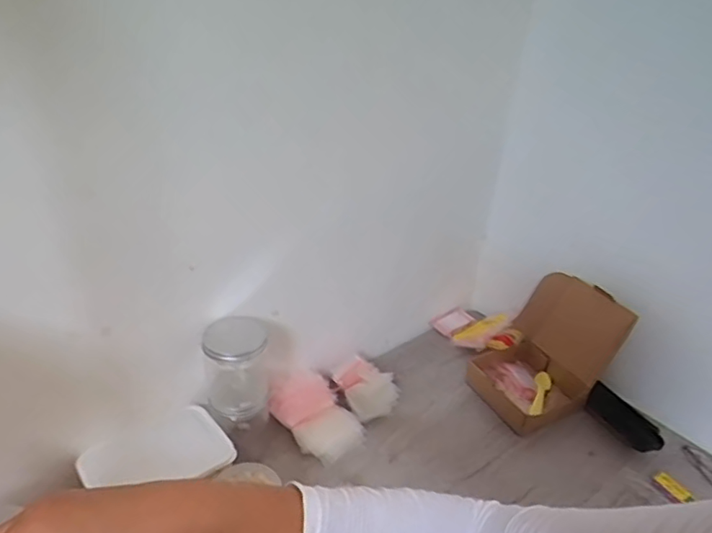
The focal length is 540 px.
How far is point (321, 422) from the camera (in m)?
0.88
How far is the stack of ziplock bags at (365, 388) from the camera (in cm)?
97.3
